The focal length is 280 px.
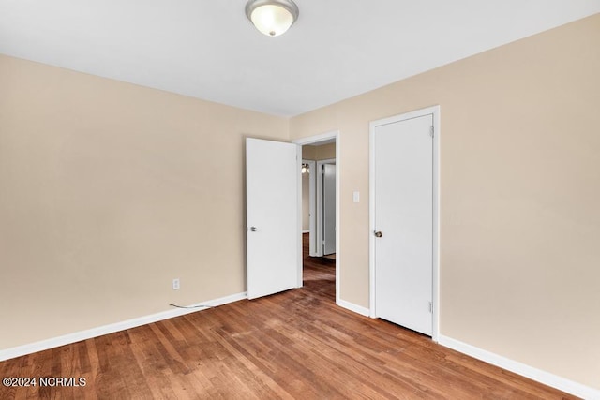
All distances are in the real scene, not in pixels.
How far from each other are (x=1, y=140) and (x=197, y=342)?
2290 millimetres

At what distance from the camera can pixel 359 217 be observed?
10.4 ft

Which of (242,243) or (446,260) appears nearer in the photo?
(446,260)

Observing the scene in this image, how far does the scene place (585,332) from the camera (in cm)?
181

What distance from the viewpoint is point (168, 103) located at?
3.06 meters

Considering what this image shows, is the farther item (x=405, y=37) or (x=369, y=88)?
(x=369, y=88)

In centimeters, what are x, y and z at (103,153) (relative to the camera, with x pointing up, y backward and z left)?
(44, -269, 186)

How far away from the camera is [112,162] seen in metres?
2.73

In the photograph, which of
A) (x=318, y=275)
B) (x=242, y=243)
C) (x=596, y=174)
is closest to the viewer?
(x=596, y=174)

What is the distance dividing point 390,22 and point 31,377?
11.5ft

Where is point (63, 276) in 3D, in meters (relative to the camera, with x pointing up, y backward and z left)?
(-0.68, -2.49, 2.08)

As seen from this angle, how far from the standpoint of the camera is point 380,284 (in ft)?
9.74

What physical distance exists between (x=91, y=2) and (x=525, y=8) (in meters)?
2.57

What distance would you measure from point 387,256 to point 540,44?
2048 millimetres

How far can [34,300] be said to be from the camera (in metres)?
2.38

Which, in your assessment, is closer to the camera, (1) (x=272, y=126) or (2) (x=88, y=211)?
(2) (x=88, y=211)

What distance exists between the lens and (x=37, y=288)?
7.84ft

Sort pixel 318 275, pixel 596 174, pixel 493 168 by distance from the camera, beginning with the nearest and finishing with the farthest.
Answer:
pixel 596 174 < pixel 493 168 < pixel 318 275

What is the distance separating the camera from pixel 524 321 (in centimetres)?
204

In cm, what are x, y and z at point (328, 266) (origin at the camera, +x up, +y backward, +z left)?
(-124, -527, -53)

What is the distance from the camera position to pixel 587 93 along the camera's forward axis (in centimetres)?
180

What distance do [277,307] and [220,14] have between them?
2.90m

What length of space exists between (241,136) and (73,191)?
6.04ft
